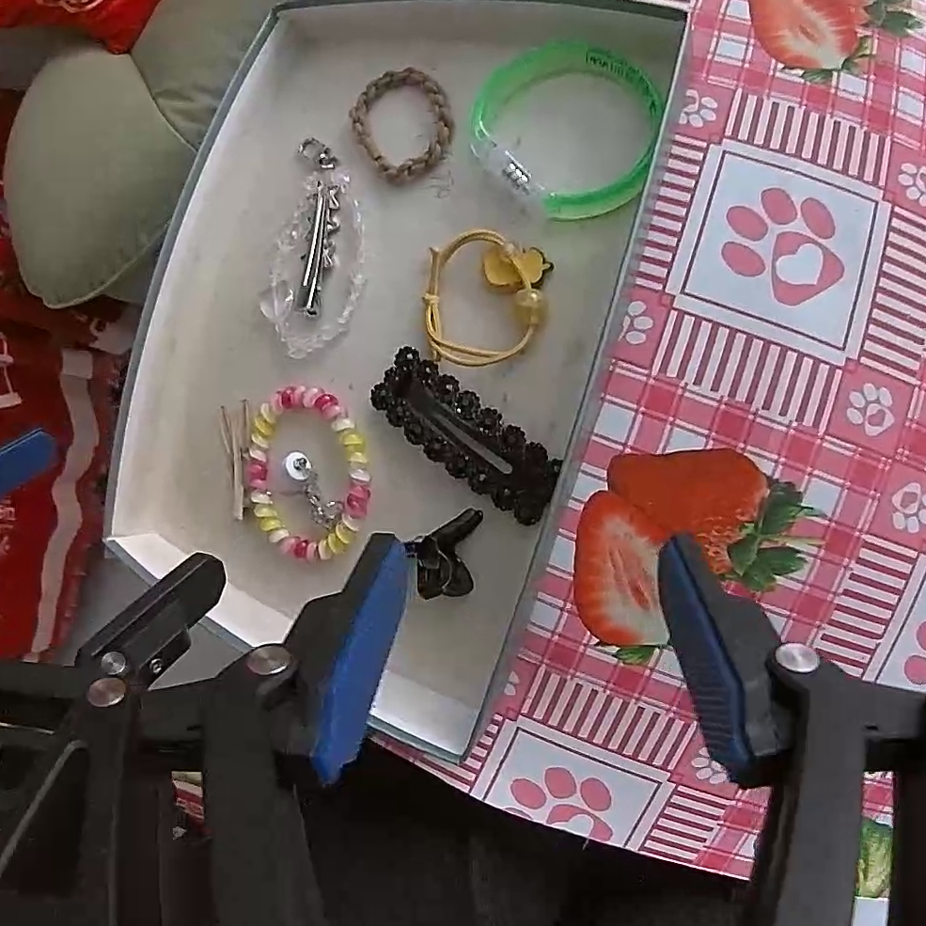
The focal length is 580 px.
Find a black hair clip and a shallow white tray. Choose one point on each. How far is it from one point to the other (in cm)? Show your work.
Black hair clip: at (438, 415), depth ≈ 21.5 cm
Shallow white tray: at (208, 348), depth ≈ 25.4 cm
Gap across the image ≈ 12.9 cm
Depth gap = 25.4 - 21.5 = 3.9 cm
Distance = sqrt(gap across the image^2 + depth gap^2) = sqrt(12.9^2 + 3.9^2) = 13.5 cm
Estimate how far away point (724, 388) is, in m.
0.20
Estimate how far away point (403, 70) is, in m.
0.23
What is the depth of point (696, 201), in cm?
20.5
